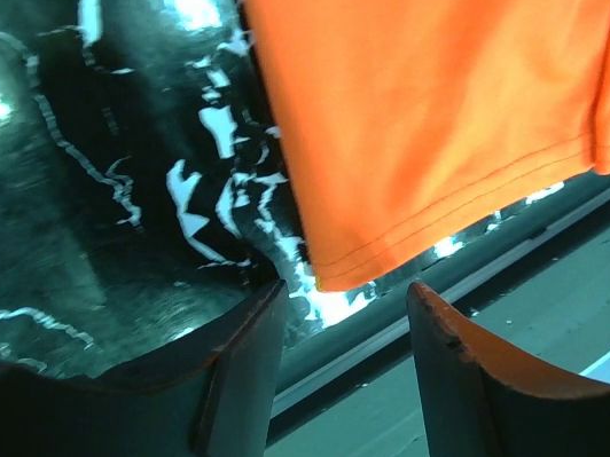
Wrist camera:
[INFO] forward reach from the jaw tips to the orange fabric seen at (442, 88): 4.1 cm
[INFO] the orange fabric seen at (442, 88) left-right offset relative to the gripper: 3.0 cm to the right
